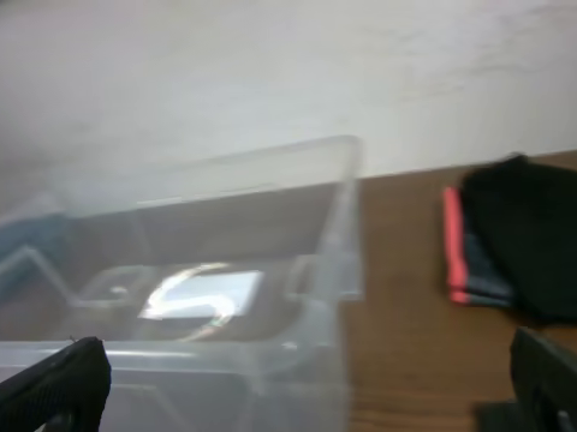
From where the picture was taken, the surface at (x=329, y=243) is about 21cm away.
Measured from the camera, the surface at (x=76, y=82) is 64cm away.
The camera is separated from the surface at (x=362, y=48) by 54cm.
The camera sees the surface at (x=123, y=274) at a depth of 52cm.
